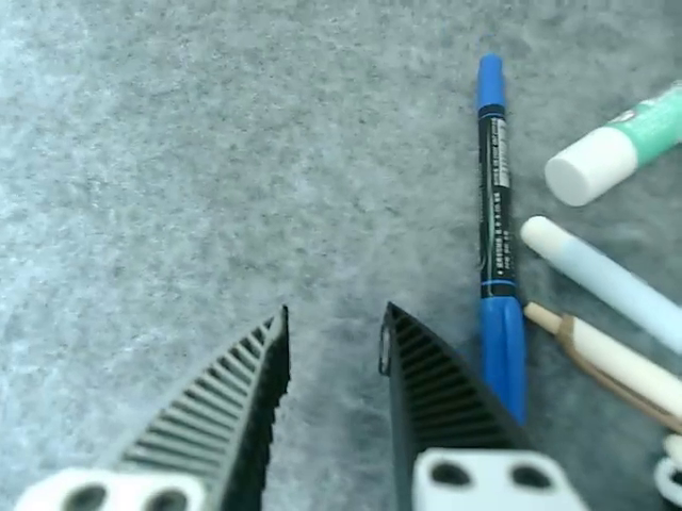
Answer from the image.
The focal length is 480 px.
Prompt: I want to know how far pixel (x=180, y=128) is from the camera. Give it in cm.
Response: about 19.1 cm

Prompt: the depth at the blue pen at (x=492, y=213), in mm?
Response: about 158 mm

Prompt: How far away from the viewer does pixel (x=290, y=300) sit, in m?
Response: about 0.166 m

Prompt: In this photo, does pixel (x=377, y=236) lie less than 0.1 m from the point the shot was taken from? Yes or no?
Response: no

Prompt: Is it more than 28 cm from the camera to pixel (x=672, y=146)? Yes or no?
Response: no

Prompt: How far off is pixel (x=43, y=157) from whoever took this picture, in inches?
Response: about 7.7 in

